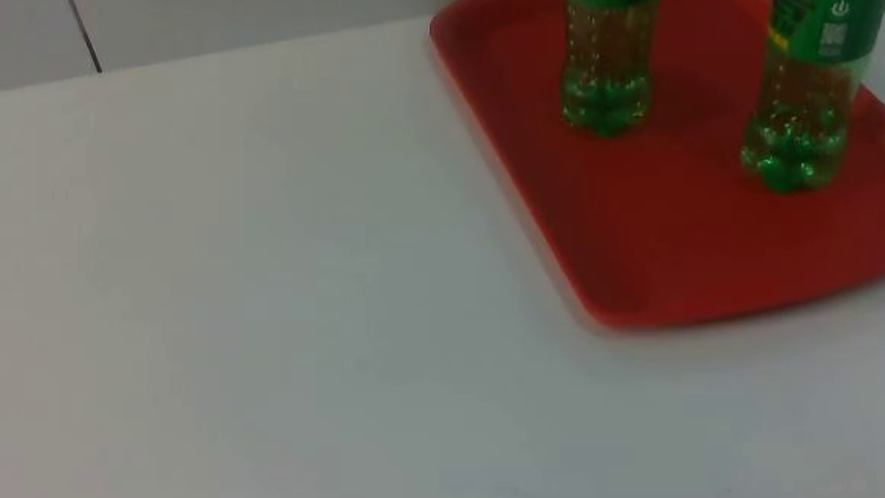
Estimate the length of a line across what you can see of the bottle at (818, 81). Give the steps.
True size ≈ 5.2 cm
Edges: (765, 68), (856, 91)
Size in the image = √((856 - 765)² + (91 - 68)²) = 94 px
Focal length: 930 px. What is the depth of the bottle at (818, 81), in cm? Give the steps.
Depth = focal length × true size / size in the image = 930 × 5.2 / 94 = 51.4 cm
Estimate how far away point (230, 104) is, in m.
0.67
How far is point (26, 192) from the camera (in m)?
0.61
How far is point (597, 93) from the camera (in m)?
0.61
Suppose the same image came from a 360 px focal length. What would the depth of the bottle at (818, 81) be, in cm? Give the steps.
Depth = focal length × true size / size in the image = 360 × 5.2 / 94 = 19.9 cm
